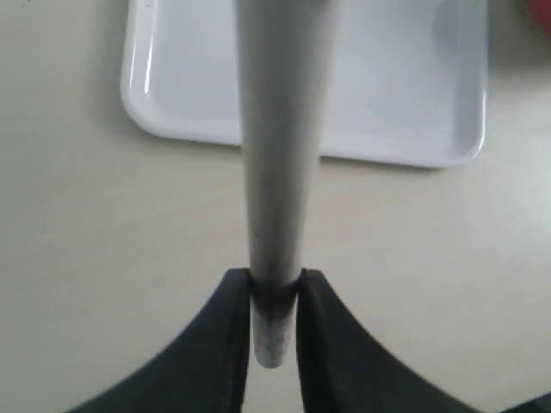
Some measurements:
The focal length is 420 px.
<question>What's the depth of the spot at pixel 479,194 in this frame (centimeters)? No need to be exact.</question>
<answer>around 32cm</answer>
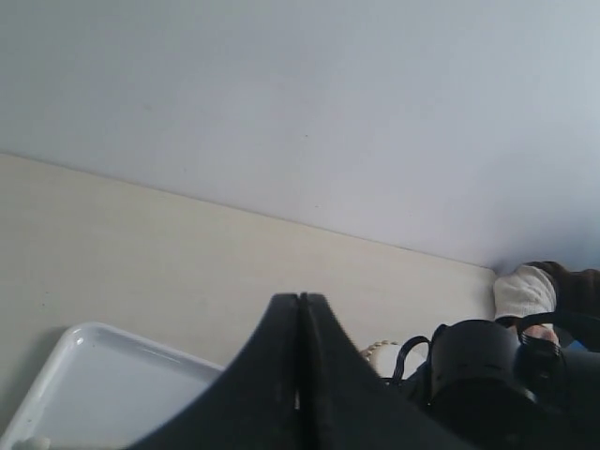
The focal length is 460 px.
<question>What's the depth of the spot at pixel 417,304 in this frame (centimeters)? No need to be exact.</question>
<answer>around 80cm</answer>
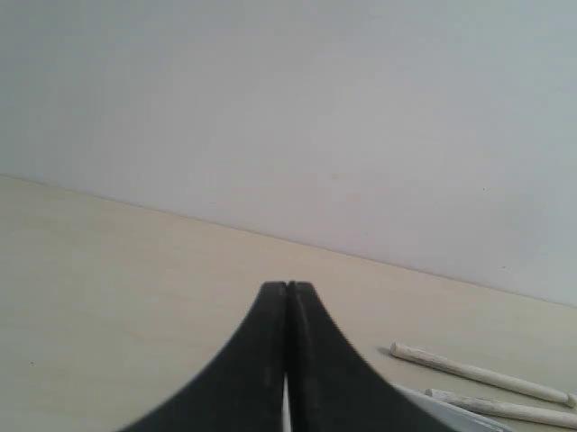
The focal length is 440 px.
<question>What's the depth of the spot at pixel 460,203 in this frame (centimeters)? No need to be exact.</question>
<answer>around 69cm</answer>
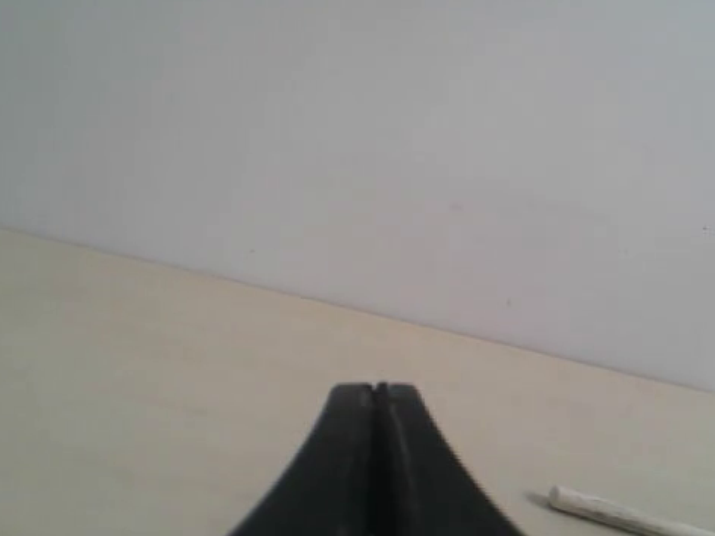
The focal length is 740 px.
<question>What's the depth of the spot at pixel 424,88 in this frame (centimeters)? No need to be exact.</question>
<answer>around 62cm</answer>
